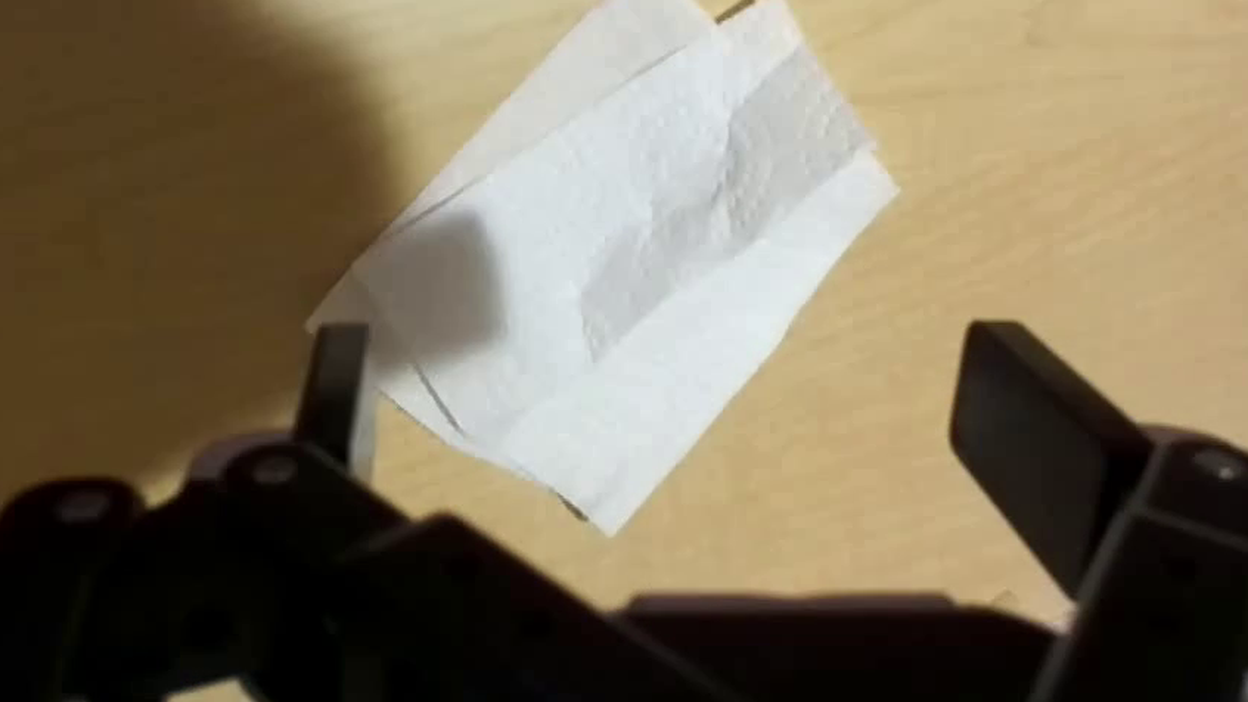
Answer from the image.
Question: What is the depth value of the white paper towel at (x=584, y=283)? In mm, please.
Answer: Around 343 mm.

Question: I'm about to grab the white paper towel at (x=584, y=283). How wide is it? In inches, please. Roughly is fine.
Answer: Around 7 in.

